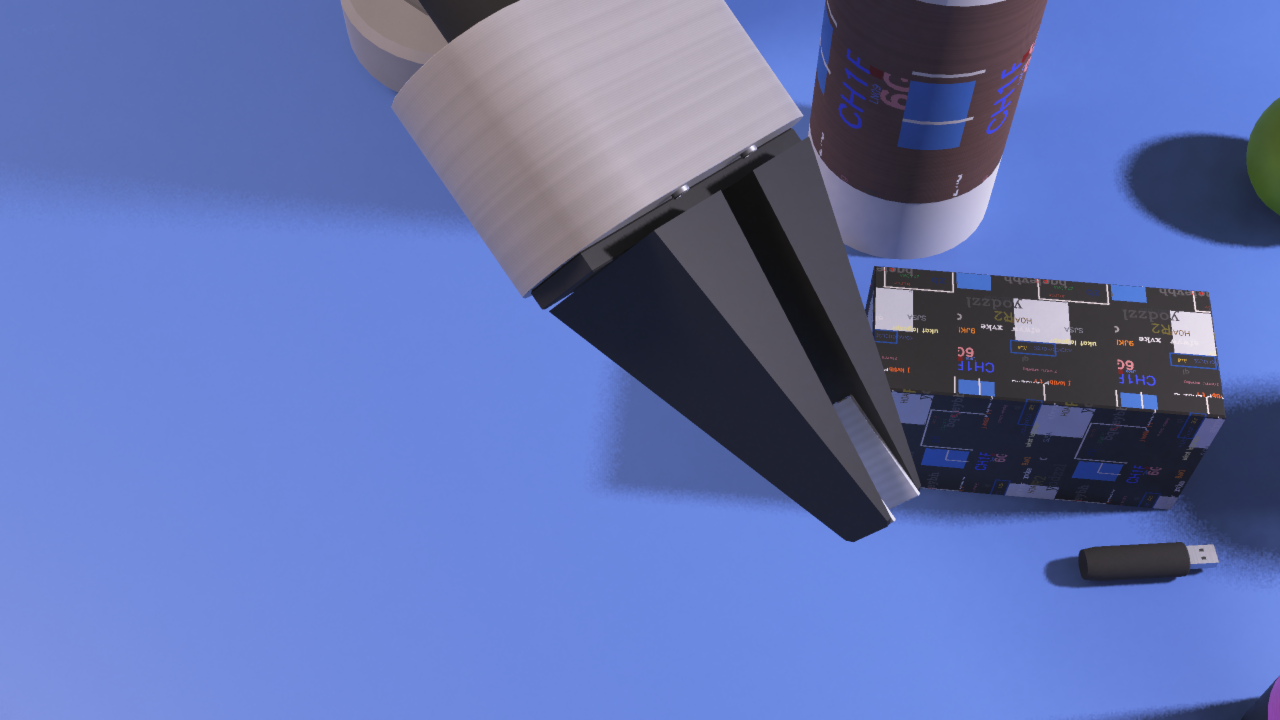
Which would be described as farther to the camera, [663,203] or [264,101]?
[264,101]

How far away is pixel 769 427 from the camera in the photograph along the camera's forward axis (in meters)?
0.403

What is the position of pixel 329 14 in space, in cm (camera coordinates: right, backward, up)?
(-16.1, -78.7, 17.9)

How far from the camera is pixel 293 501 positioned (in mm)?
628

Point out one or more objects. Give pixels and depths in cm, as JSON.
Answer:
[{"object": "plug", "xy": [1144, 561], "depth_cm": 59.8}]

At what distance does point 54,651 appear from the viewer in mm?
591

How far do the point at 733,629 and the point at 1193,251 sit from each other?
0.287m

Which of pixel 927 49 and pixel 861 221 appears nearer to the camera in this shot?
pixel 927 49

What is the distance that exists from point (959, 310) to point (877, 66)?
4.07 inches

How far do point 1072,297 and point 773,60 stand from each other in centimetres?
23.8

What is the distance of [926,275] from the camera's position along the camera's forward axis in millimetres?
600

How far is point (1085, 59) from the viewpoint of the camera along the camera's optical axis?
0.767m

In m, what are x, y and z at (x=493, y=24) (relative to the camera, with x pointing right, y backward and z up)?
(-0.036, -0.372, 0.082)

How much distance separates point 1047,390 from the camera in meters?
0.570

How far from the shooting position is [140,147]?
0.737m

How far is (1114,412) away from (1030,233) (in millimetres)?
158

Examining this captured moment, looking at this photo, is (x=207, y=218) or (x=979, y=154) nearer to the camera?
(x=979, y=154)

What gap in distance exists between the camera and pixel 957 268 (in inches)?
27.31
